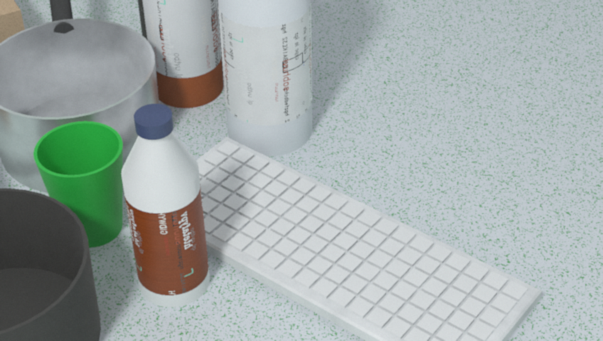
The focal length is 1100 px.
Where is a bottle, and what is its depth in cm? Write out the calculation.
Pixel: (165, 212)
Edges: (126, 209), (201, 201)
Size in pixels = sqrt((201 - 126)^2 + (209 - 201)^2) = 75 px
Actual size: about 6.1 cm
Distance from the camera = focal length * actual size / size in pixels = 1100 * 6.1 / 75 = 89.5 cm
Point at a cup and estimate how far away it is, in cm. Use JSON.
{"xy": [88, 189], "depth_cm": 95.7}
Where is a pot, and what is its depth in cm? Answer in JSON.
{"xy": [70, 84], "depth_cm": 118.0}
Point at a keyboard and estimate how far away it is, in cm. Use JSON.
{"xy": [350, 256], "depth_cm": 97.7}
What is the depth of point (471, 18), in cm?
129.8
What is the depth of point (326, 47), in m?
1.256
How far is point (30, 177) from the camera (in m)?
1.066
